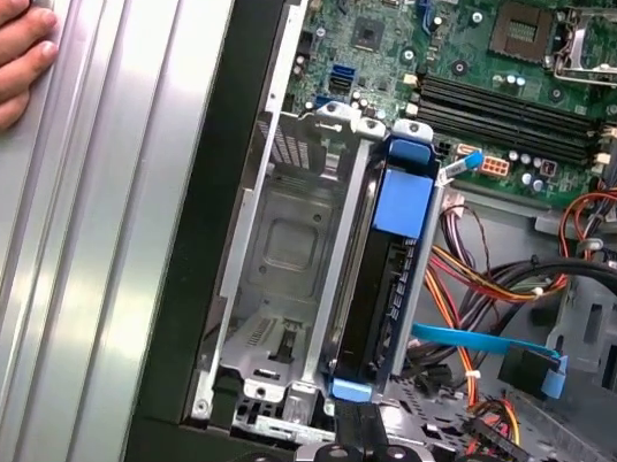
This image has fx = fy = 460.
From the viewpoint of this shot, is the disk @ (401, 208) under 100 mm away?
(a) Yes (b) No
b
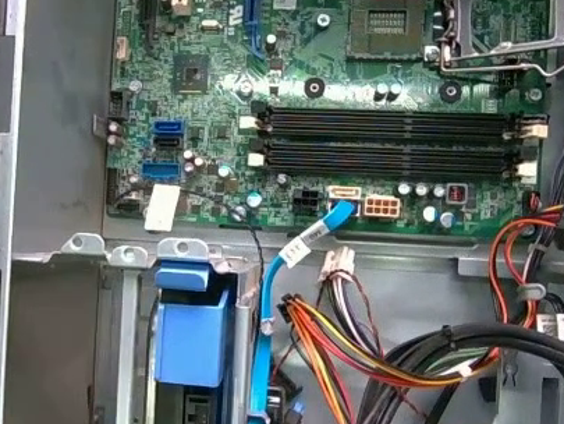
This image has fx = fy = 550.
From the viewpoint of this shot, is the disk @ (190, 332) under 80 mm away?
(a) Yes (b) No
b
